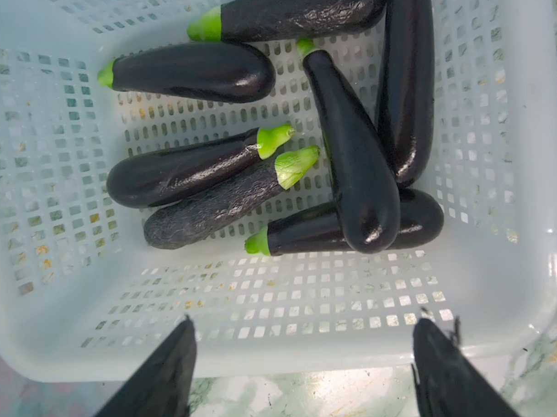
Sideways direction for the dark purple eggplant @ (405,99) to reach alignment with the gripper, in image terms: left.
Gripper direction (vertical, image) to get away from the dark purple eggplant: down.
